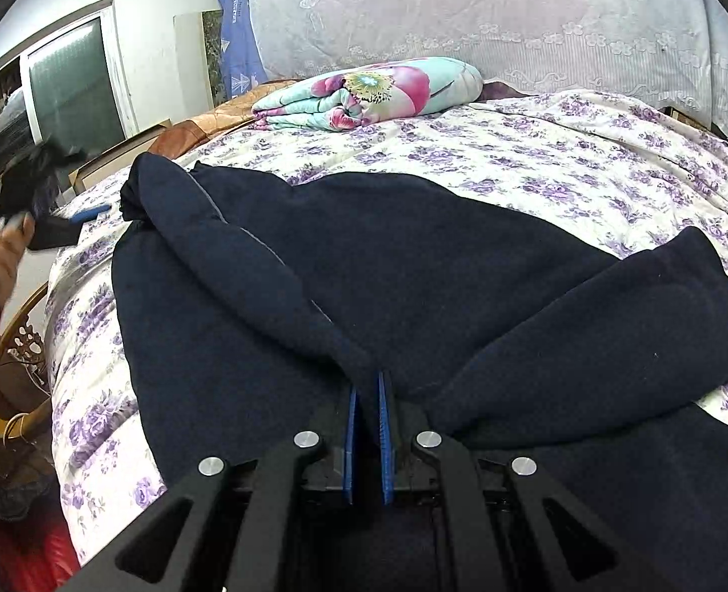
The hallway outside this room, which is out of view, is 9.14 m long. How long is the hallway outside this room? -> 9.14 m
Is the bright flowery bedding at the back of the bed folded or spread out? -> Folded
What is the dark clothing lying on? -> A bed with a purple floral sheet
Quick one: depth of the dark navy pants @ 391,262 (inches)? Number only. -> 6.2
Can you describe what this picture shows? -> A black gripper with blue inner pads is at a dark navy garment laid on a bed with a white and purple floral cover, with folded flowery bedding behind it and another dark device held by a hand at the left.
